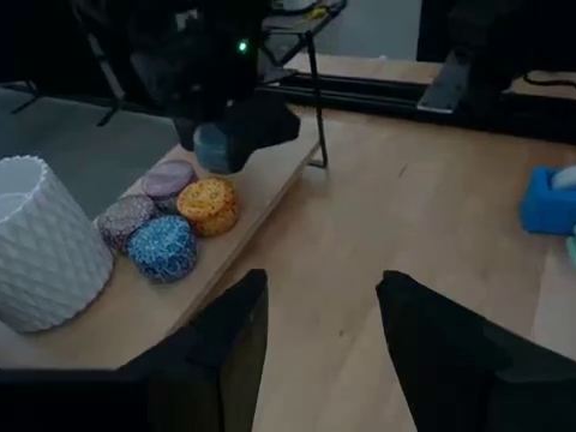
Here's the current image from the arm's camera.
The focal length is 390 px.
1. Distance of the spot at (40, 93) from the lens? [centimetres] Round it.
285 centimetres
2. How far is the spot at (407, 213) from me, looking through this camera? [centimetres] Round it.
45 centimetres
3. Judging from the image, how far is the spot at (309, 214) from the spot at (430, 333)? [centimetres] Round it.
40 centimetres
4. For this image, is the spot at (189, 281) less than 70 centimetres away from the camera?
yes
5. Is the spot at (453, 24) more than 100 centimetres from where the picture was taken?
no
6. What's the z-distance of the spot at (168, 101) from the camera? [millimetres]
327 millimetres
